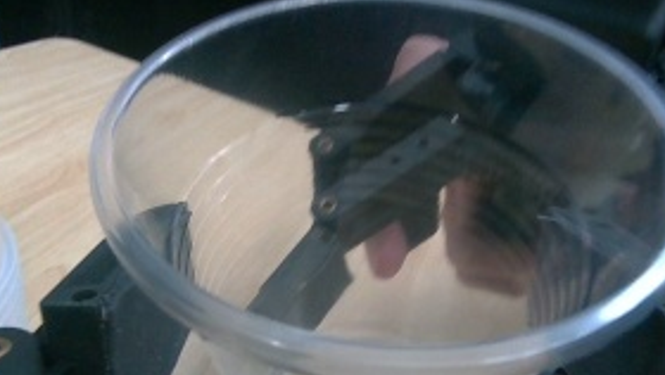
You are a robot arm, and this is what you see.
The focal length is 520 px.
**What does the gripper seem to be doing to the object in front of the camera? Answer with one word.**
Grasping

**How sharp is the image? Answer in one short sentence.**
The image is somewhat blurry and grainy.

**The cup at <383, 233> is how far from pixel <542, 126>? Tell me briefly.**
Roughly 5.0 centimeters.

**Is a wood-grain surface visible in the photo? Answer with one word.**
Yes

